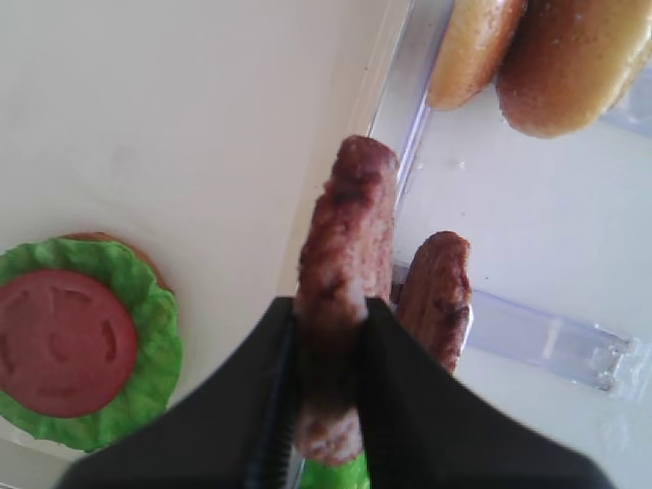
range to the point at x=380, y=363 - 88 millimetres
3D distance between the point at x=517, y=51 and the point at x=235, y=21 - 149 millimetres
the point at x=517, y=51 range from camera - 223 millimetres
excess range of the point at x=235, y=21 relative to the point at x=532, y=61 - 61 millimetres
